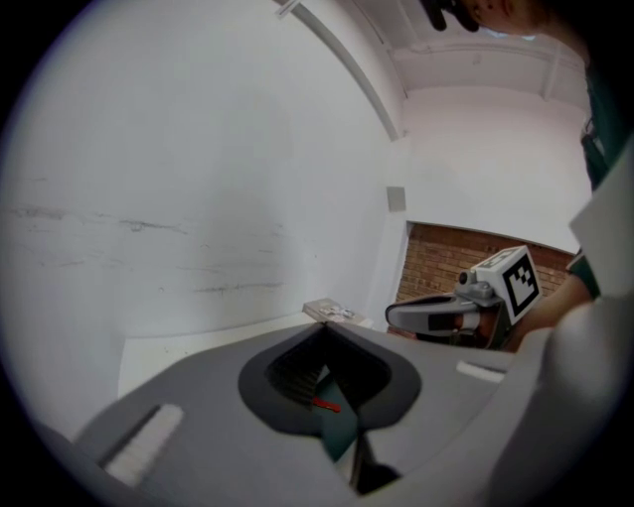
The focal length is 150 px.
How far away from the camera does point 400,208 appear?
3.719 feet

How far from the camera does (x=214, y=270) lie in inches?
13.84

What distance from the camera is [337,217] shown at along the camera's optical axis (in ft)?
2.27

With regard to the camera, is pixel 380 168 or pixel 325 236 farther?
pixel 380 168

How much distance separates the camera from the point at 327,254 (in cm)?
69.0

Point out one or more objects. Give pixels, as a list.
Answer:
- red knife (326, 404)
- green box (339, 434)

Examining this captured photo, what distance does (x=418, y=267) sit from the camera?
119.6cm

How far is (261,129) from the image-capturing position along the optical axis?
1.151 ft

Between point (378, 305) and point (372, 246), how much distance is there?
0.53 meters

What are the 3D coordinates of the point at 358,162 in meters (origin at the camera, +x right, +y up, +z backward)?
(0.226, 0.505, -0.734)

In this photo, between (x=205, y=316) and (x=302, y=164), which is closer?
(x=205, y=316)

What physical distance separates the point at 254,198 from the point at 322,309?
1.627 ft

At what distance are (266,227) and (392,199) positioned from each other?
43.20 inches

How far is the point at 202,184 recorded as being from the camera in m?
0.29

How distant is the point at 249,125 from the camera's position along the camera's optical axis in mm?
323

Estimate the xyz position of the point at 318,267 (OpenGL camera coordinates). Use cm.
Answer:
(0.7, -6.2, -66.1)

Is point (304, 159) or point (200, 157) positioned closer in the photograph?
point (200, 157)

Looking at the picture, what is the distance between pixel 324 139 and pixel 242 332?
77.5cm
